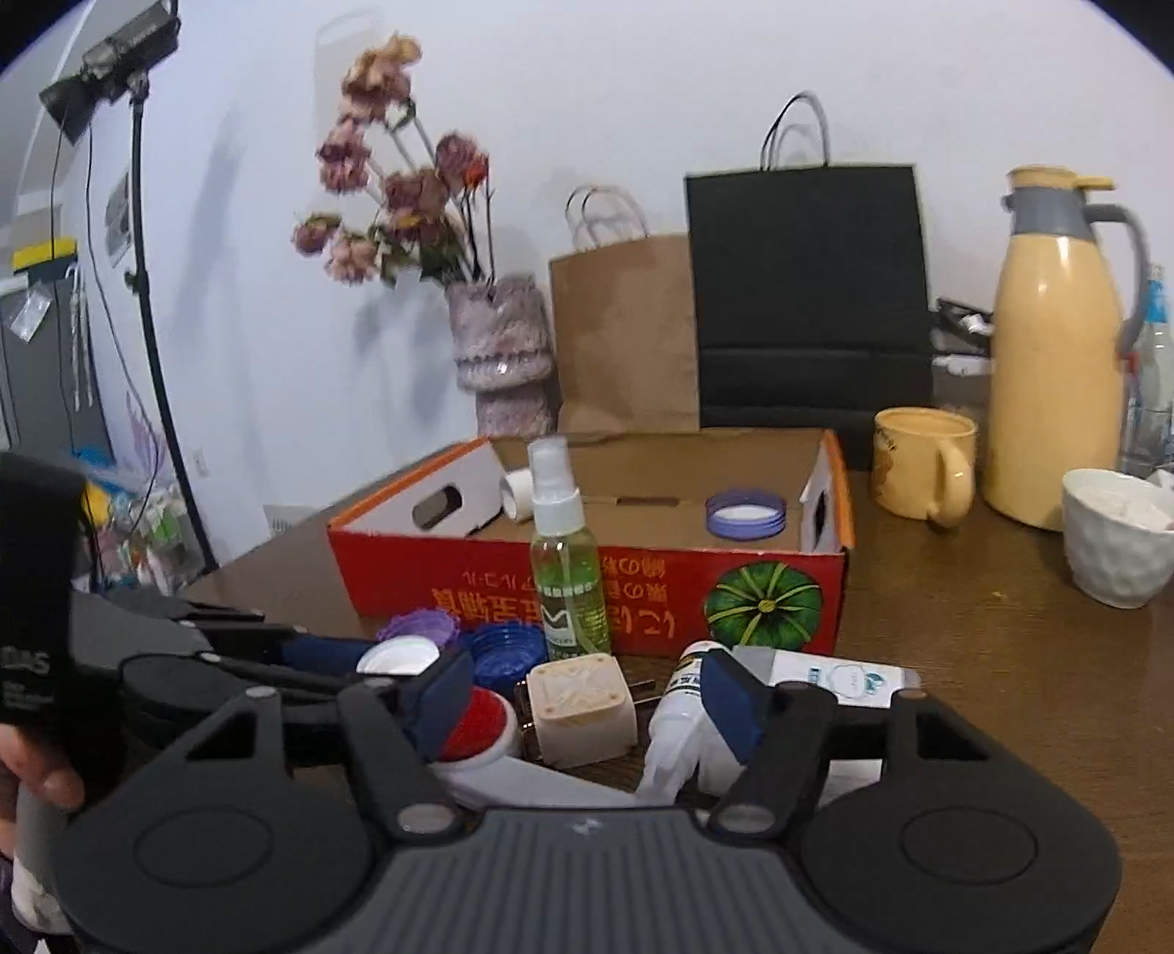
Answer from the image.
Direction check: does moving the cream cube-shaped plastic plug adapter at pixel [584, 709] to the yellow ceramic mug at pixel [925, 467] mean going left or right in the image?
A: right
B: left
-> A
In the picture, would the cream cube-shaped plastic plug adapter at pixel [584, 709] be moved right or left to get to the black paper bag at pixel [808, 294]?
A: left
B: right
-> B
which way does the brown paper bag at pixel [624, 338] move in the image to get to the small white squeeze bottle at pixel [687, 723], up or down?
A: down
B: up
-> A
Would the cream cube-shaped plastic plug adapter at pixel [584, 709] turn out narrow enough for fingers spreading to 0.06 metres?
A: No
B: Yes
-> B
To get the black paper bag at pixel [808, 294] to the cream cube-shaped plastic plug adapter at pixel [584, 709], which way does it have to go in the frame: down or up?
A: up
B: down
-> B
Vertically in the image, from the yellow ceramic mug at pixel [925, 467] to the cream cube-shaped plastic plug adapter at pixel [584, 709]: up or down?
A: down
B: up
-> A
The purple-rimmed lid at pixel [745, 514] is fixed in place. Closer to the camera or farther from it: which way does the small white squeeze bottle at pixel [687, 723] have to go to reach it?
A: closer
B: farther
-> B
